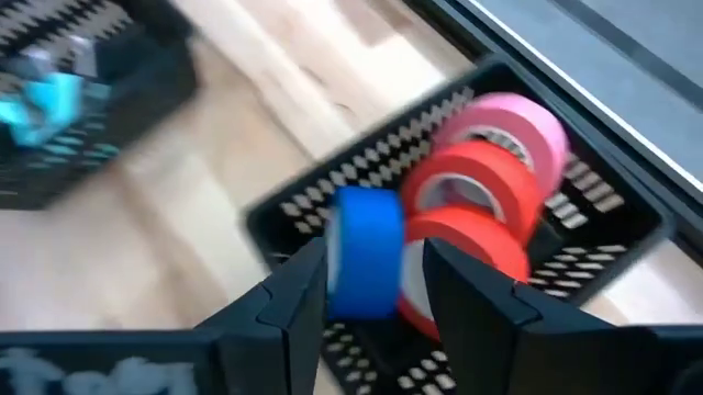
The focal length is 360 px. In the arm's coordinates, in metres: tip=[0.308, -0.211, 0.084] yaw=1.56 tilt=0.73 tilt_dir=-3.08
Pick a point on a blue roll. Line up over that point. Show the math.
Blue roll: at (366, 255)
Going straight down, the gripper lands at: (382, 274)
Gap right in the picture ~ -0.006 m
Gap up in the picture ~ 0.007 m
Picture right, in the arm's axes = (cos(yaw), sin(yaw)) = (cos(1.56), sin(1.56)) = (0.011, 1.000)
Picture up, in the arm's axes = (-sin(yaw), cos(yaw)) = (-1.000, 0.011)
Move = gap right * picture right + gap up * picture up = -0.006 * (0.011, 1.000) + 0.007 * (-1.000, 0.011) = (-0.007, -0.006) m
New position = tip + move = (0.308, -0.211) + (-0.007, -0.006) = (0.301, -0.217) m
Distance to move = sqrt((-0.007)**2 + (-0.006)**2) = 0.009 m
Lined up before the move (within 0.02 m)? 0.009 < 0.02, so yes
